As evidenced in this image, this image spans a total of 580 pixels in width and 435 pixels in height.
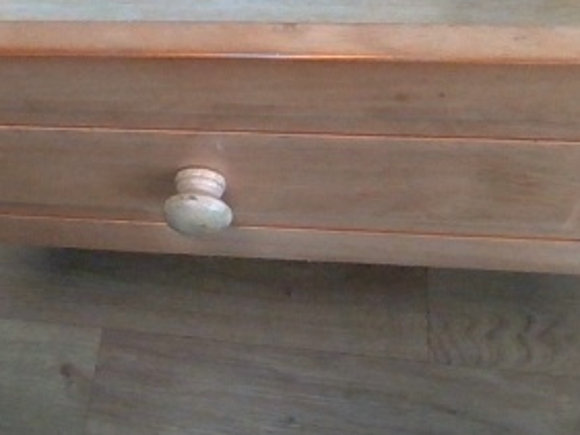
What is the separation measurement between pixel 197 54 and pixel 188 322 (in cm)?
42.2

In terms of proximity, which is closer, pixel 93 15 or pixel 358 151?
pixel 358 151

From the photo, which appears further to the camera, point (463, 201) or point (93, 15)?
point (93, 15)

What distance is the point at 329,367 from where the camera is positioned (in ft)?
2.023

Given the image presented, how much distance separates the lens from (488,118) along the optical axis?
255mm

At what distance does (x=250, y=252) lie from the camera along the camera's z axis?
0.353 m

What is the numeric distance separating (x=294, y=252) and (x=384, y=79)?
127 millimetres

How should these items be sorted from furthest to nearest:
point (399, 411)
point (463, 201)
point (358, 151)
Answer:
1. point (399, 411)
2. point (463, 201)
3. point (358, 151)

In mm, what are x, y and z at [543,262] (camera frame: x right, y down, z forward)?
(100, 17, 345)

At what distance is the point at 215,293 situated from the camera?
0.643 meters

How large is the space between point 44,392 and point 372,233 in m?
0.373

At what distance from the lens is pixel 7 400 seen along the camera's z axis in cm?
60.7

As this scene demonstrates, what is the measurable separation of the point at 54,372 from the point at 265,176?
0.387 meters

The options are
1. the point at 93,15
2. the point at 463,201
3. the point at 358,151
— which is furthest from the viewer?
the point at 93,15

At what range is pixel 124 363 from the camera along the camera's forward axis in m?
0.618

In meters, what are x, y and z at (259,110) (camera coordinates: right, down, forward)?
(-0.010, -0.034, 0.256)

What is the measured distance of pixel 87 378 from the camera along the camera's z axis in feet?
2.014

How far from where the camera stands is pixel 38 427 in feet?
1.961

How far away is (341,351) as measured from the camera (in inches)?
24.50

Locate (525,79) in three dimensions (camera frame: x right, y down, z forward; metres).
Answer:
(0.066, -0.039, 0.237)

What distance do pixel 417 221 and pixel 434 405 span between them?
31.8 cm

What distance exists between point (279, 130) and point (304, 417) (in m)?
0.375

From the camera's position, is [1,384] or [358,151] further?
[1,384]
